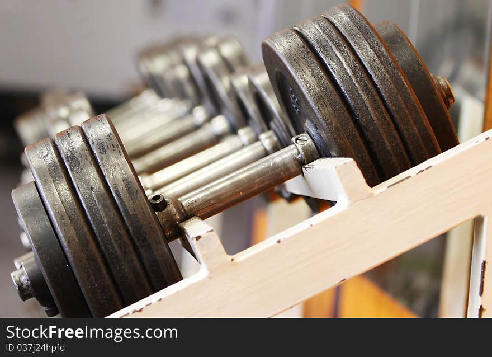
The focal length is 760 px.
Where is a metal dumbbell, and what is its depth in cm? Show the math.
Position in the image: (318, 116)
Opposite edges: (13, 274), (422, 66)
Span in pixels = sqrt((422 - 13)**2 + (274 - 66)**2) = 459 px
Physical span ~ 37.3 cm
Depth = focal length * physical span / span in pixels = 760 * 37.3 / 459 = 61.8 cm
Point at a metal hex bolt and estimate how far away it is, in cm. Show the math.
Position in the image: (444, 90)
Opposite edges: (438, 75), (450, 107)
Span in pixels = sqrt((450 - 438)**2 + (107 - 75)**2) = 34 px
Physical span ~ 3.0 cm
Depth = focal length * physical span / span in pixels = 760 * 3.0 / 34 = 67.1 cm
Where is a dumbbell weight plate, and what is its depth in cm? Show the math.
Position in the image: (72, 229)
Opposite edges: (37, 144), (109, 313)
Span in pixels = sqrt((109 - 37)**2 + (313 - 144)**2) = 184 px
Physical span ~ 14.6 cm
Depth = focal length * physical span / span in pixels = 760 * 14.6 / 184 = 60.3 cm
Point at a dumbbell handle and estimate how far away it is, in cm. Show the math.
Position in the image: (238, 186)
Opposite edges: (161, 222), (315, 147)
Span in pixels = sqrt((315 - 161)**2 + (222 - 147)**2) = 171 px
Physical span ~ 15.0 cm
Depth = focal length * physical span / span in pixels = 760 * 15.0 / 171 = 66.7 cm
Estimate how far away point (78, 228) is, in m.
0.604
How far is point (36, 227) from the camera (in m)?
0.615
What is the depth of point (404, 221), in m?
0.592
